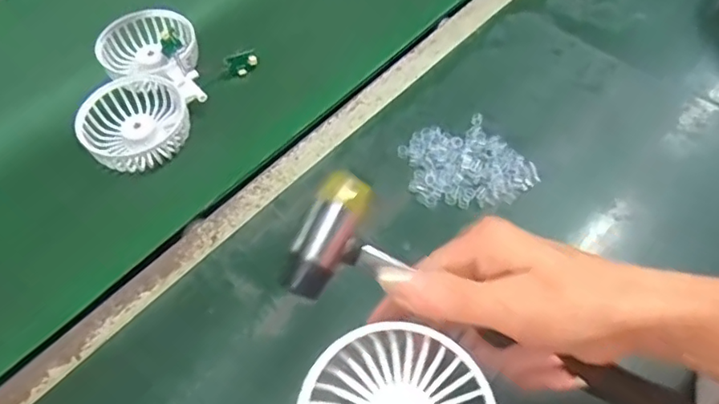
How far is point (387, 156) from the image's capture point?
461 millimetres

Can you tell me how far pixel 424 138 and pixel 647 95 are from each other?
0.703ft

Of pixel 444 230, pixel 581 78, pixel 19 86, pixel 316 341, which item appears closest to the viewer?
pixel 316 341

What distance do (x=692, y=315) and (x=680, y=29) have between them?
1.495 feet

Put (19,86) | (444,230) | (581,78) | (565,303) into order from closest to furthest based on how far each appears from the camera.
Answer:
(565,303), (444,230), (581,78), (19,86)

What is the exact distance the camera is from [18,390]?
371 millimetres

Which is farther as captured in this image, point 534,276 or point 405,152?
point 405,152

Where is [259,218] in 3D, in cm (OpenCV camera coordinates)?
(-7.6, 1.3, 43.4)

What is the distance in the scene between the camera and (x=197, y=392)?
1.192ft

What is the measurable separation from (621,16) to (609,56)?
68mm

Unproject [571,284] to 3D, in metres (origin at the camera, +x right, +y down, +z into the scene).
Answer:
(0.096, 0.037, 0.256)

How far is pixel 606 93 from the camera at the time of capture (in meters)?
0.517

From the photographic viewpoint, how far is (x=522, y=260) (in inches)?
10.31

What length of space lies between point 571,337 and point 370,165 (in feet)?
0.760

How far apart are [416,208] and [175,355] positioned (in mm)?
201

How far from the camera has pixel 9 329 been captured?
1.980 ft

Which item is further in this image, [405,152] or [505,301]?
[405,152]

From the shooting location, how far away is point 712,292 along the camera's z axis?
0.869 ft

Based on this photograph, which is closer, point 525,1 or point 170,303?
point 170,303

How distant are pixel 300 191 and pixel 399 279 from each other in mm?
206

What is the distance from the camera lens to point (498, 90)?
1.818ft

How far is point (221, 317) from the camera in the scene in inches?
15.32

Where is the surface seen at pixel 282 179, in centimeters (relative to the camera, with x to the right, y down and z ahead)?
(-6.2, -1.8, 46.0)
